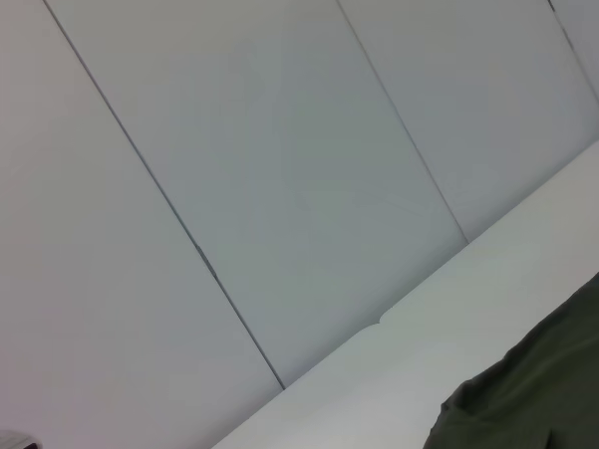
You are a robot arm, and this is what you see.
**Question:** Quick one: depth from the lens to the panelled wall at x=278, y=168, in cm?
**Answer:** 86 cm.

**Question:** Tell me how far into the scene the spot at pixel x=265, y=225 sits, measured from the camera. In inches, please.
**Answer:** 33 in.

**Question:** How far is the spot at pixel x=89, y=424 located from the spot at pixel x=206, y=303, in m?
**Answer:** 0.20 m.

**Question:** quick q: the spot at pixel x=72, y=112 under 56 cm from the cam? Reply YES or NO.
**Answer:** NO.

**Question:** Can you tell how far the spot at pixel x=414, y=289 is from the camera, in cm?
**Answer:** 93 cm.

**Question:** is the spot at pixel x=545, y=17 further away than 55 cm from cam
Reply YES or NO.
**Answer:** YES.

